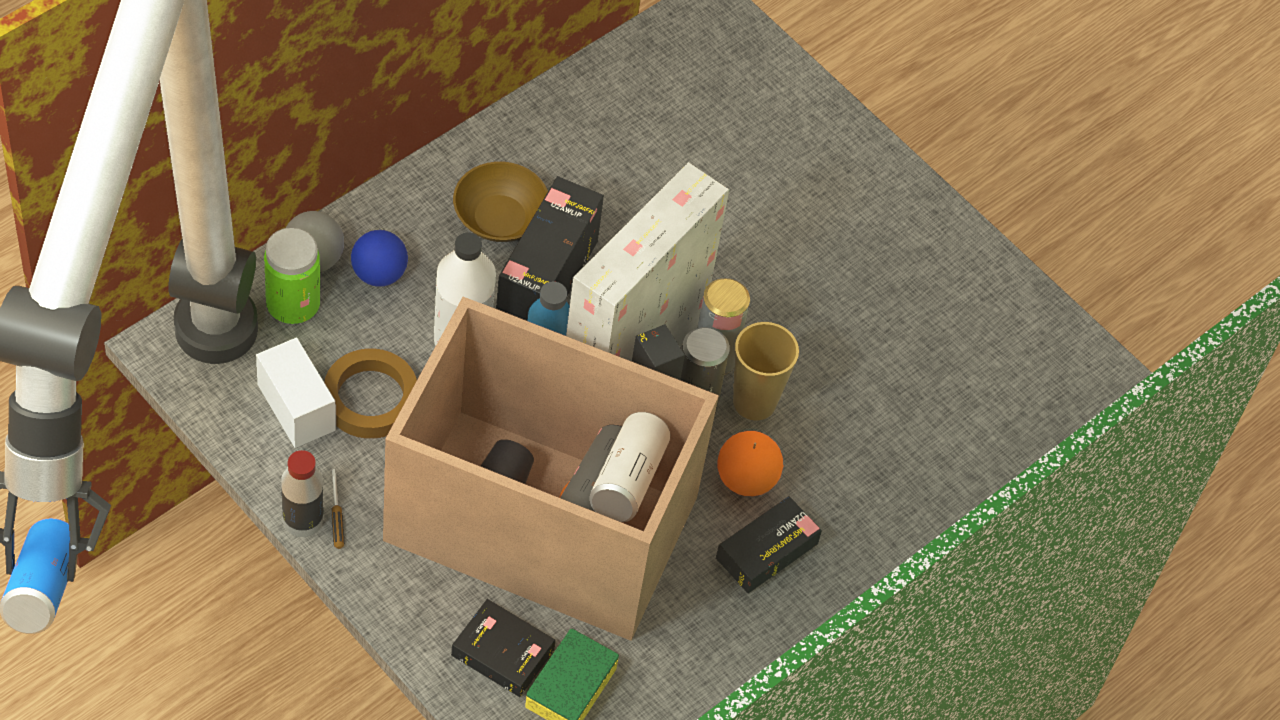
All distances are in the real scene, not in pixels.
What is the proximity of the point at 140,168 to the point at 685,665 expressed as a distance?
87.3cm

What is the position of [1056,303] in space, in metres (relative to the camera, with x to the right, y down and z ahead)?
(0.503, -0.068, 3.375)

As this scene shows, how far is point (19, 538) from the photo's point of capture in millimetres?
3896

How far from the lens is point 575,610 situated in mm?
3071

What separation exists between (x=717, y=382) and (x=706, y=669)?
12.98 inches

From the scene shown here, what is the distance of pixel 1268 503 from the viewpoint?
13.486 feet

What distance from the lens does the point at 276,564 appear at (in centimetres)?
391.0

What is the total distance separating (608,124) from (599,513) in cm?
67.1

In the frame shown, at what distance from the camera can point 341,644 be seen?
385.1 cm

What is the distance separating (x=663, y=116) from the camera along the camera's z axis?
11.405 feet

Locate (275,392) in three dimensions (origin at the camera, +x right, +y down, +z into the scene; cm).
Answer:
(-41.1, 3.7, 314.7)

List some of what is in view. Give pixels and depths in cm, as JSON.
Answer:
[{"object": "can", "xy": [630, 467], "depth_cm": 296.8}]

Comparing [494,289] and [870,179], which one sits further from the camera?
[870,179]

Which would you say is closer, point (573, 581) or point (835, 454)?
point (573, 581)

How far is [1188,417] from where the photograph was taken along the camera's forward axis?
307.8cm

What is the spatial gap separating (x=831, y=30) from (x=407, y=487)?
1.761 m

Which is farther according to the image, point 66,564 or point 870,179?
point 870,179

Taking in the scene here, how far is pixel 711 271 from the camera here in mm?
3216
